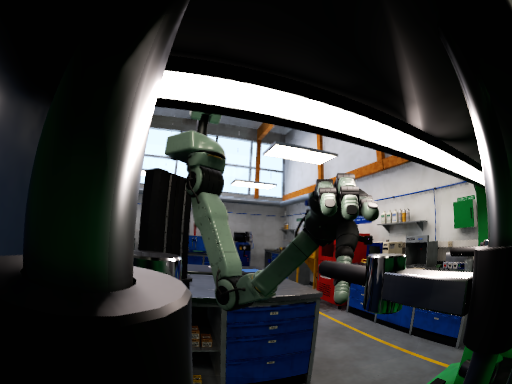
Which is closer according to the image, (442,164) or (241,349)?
(442,164)

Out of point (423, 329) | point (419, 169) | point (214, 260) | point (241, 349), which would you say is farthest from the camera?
point (419, 169)

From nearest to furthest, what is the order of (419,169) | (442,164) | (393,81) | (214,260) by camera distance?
(393,81)
(442,164)
(214,260)
(419,169)

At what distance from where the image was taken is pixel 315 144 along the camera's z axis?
6.67 meters

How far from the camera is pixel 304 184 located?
7.12m

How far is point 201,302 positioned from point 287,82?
5.053 feet

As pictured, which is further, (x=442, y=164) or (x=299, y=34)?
(x=442, y=164)

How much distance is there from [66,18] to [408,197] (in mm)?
4299

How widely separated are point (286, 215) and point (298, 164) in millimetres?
1820

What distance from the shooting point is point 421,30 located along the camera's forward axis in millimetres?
102

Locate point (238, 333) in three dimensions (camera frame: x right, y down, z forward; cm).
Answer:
(-12.5, 101.3, 148.2)

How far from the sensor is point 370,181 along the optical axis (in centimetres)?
439.4

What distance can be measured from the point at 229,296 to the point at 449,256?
3.04 m

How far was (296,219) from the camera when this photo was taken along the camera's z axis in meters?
7.38

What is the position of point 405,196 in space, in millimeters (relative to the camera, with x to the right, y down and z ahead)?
(2559, 77, 3492)

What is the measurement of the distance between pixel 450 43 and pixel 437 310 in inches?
6.04

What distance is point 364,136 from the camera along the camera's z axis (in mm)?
268

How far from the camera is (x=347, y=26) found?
0.383 ft

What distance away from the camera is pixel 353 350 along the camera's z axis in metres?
2.13

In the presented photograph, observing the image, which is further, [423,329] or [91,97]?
[423,329]

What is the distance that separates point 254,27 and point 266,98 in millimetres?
83

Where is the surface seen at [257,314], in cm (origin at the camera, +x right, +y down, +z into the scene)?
(1.1, 88.3, 154.9)

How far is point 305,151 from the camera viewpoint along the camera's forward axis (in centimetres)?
384.5
